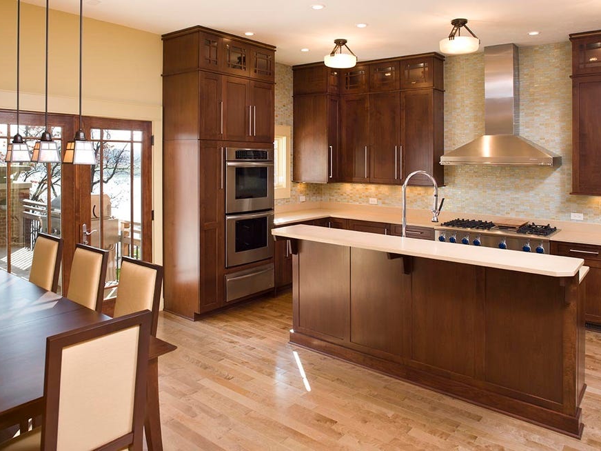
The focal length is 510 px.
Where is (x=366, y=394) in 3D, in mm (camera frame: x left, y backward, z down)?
(-446, -3453, 1143)

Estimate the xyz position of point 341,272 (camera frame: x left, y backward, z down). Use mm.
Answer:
(-322, -3999, 366)

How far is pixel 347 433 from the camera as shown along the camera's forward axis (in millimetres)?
2950

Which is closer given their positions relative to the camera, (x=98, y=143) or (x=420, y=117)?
(x=98, y=143)

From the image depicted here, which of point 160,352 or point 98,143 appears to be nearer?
point 160,352

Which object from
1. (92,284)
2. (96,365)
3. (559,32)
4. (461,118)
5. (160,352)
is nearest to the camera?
(96,365)

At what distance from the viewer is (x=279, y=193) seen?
6.64 meters

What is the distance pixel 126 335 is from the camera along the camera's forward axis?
1.89m

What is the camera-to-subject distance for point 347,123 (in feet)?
21.6

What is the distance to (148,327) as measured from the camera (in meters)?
1.95

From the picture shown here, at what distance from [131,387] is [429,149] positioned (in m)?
4.80

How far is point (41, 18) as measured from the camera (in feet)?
13.9

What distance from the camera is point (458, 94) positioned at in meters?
5.96

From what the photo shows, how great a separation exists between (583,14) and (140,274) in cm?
416

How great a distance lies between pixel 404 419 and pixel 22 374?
2152 millimetres

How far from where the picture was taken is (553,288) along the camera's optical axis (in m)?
2.98

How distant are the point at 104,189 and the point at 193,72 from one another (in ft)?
4.58

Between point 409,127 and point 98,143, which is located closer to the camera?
point 98,143

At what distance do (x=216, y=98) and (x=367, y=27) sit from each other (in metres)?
1.60

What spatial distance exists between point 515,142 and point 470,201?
96 cm

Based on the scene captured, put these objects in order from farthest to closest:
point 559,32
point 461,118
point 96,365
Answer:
1. point 461,118
2. point 559,32
3. point 96,365

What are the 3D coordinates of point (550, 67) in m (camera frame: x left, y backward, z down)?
(-2.62, -5.36, -1.66)

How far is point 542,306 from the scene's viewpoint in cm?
303
